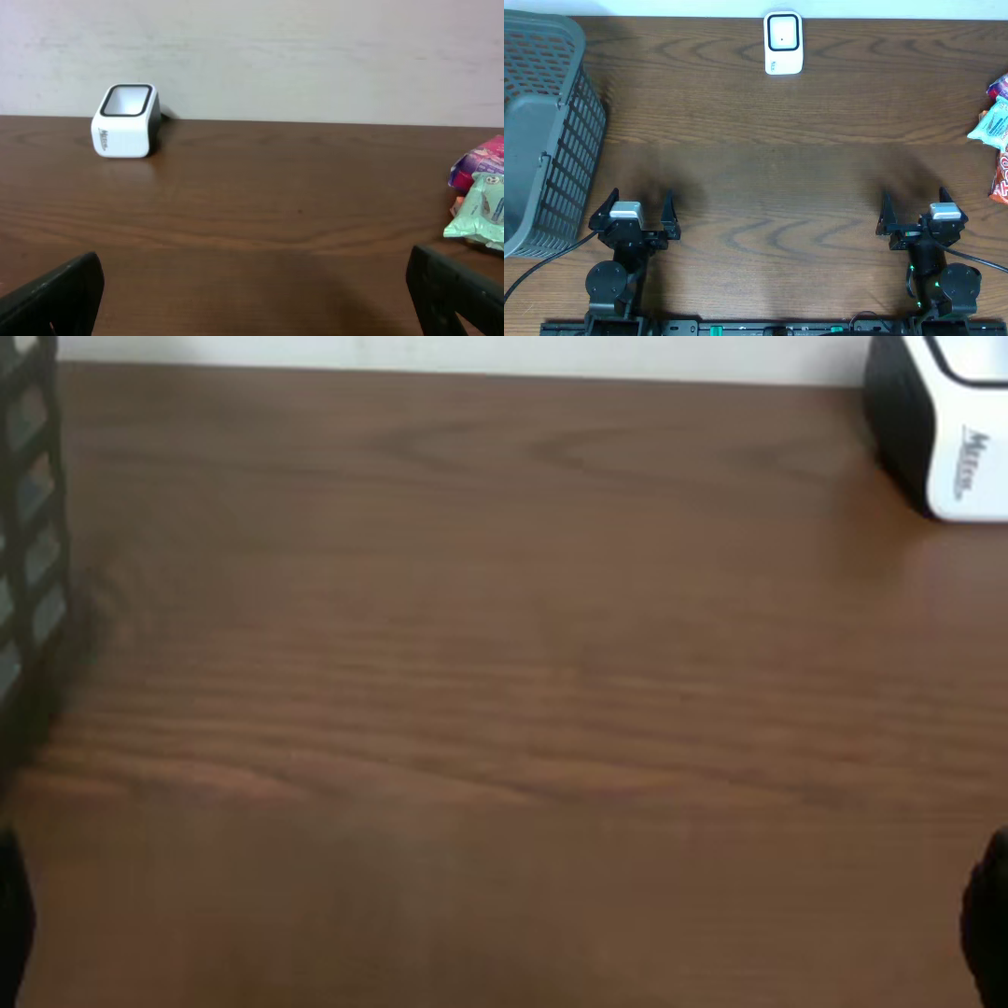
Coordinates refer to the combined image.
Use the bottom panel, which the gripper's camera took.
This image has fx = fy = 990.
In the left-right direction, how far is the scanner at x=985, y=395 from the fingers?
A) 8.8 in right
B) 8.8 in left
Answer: A)
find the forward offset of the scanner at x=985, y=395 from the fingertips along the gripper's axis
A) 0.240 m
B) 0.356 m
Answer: B)
